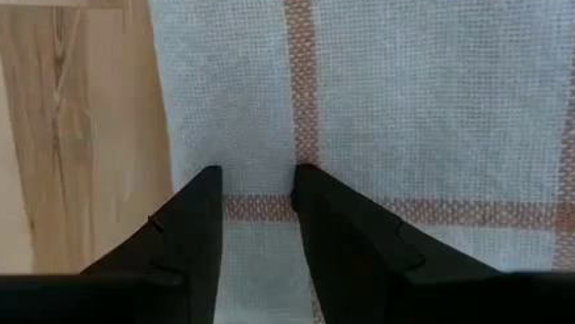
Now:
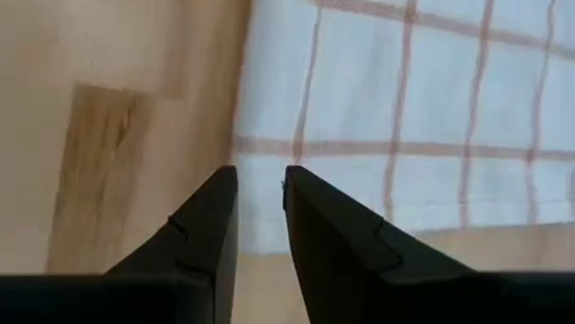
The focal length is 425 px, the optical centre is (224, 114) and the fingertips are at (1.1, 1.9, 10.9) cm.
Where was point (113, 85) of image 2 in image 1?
[33, 3]
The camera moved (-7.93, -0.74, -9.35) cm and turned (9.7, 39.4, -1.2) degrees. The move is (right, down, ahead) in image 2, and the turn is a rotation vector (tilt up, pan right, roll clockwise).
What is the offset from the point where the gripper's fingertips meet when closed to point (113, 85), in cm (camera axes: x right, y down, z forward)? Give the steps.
In image 1: (33, 3)
Lens distortion: small
With the camera's turn undone = (33, 3) rotated by (-9.7, -39.4, 1.2) degrees = (-587, -3)
Parallax in x = -587 - 113 = -700 px
Pixels from centre = -587 - 224 = -811 px
Depth = (focal length * move right - pixels from centre * move ahead) / parallax = (425 * (-7.93) - (-811) * (-9.35)) / (-700) = (-3370.25 - 7582.85) / (-700) = -10953.1 / (-700) = 15.6 cm
Right of the camera = (x - centre x) * depth / focal length = (113 - 224) * 15.6 / 425 = -4.1 cm
Down from the camera = (y - centre y) * depth / focal length = (85 - 114) * 15.6 / 425 = -1.1 cm
From the fingertips = (right, down, depth) - fingertips = (-4.1, -1.1, 15.6) - (1.1, 1.9, 10.9) = (-5.2, -3.0, 4.7) cm
Between the fingers? no
